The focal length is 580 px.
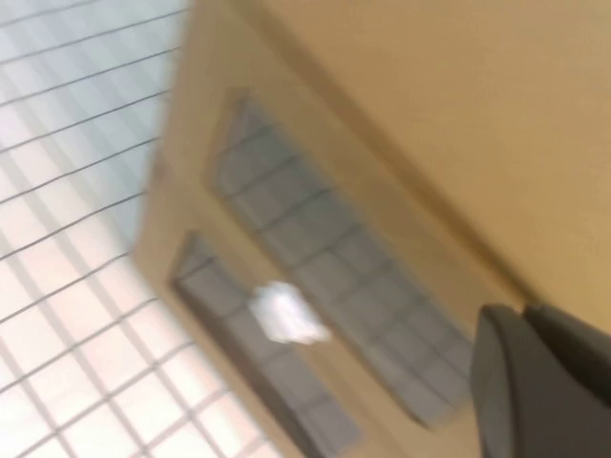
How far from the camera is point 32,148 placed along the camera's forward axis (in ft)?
1.78

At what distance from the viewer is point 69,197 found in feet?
1.72

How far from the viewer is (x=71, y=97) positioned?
0.59 meters

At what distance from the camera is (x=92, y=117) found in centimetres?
58.0

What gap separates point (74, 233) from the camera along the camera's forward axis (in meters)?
0.51

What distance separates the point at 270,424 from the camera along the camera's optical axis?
0.44 meters

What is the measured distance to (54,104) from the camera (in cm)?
57.6

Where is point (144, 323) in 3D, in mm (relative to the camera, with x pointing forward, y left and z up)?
(482, 128, -74)

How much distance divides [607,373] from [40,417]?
0.43 metres

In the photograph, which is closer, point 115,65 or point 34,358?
point 34,358

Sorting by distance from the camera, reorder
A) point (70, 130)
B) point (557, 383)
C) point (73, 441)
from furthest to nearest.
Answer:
point (70, 130) > point (73, 441) > point (557, 383)

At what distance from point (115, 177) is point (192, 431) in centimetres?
24.6

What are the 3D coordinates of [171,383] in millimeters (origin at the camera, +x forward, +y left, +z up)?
(462, 101, -118)

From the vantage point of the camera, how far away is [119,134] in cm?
57.7

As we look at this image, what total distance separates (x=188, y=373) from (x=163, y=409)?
0.111 feet

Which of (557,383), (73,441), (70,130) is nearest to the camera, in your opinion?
(557,383)

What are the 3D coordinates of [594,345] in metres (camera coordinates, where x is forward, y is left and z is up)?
(0.089, -0.045, -0.017)

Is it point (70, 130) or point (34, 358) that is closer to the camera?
point (34, 358)

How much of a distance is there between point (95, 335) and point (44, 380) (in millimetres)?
50

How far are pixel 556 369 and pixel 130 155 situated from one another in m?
0.54

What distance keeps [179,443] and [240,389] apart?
0.06 metres

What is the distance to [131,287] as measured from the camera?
0.49m
